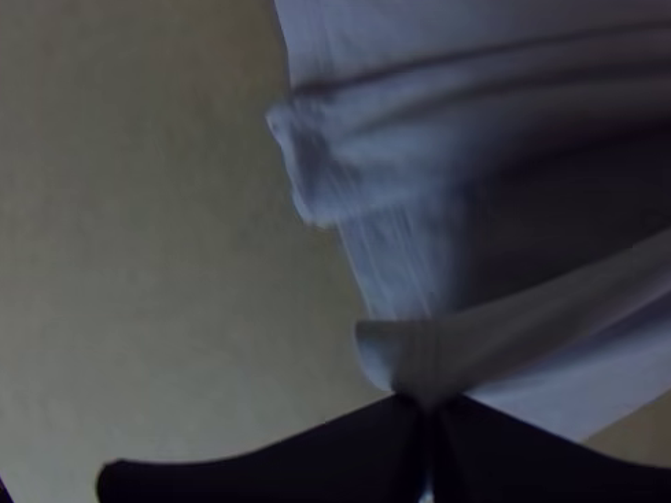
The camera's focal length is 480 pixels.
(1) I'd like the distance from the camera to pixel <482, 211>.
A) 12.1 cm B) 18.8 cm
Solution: B)
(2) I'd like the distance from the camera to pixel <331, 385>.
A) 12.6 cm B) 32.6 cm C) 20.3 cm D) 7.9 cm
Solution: C)
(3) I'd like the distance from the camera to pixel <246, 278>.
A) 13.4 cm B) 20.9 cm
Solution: B)
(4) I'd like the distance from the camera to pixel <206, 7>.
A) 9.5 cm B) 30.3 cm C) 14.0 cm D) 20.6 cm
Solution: D)
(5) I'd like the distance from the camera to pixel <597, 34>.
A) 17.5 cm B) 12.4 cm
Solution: A)
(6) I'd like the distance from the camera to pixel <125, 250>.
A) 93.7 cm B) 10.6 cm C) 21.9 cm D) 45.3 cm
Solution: C)
